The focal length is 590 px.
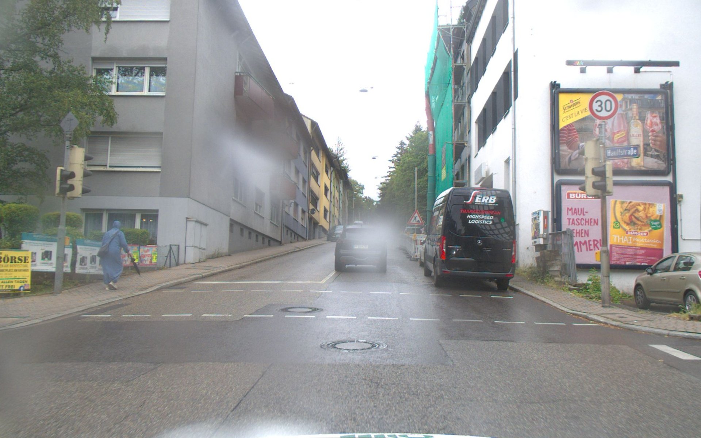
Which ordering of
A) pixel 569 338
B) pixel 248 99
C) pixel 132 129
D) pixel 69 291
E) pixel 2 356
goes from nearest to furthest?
pixel 2 356 < pixel 569 338 < pixel 69 291 < pixel 132 129 < pixel 248 99

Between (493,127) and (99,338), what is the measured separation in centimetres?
2025

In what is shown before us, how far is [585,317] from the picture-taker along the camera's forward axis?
10.3 meters

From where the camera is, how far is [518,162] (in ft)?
67.0

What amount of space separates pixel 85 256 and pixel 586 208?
15097 mm

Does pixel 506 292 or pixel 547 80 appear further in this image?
pixel 547 80

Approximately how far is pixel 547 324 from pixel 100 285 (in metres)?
10.8

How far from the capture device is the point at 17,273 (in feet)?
41.6

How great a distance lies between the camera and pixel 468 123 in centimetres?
3349

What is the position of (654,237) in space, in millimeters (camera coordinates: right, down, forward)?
(9890, 688, 19569)

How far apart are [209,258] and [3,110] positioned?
9.31m

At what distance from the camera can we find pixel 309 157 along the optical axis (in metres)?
58.2

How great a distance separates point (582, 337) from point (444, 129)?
28.9 meters

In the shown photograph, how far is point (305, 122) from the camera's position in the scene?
58.9 meters

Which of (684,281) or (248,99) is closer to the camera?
(684,281)

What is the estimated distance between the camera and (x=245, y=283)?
16.1 meters

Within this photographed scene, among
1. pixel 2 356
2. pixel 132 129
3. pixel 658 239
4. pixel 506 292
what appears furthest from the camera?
pixel 132 129

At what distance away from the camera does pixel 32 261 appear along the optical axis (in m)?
13.4

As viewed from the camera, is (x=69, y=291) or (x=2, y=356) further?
(x=69, y=291)

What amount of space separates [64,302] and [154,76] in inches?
624

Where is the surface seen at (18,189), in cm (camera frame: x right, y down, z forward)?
(-1271, -94, 2221)

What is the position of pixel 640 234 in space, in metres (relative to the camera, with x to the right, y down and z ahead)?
(9.46, 0.61, 19.63)

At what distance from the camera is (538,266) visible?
17508 millimetres
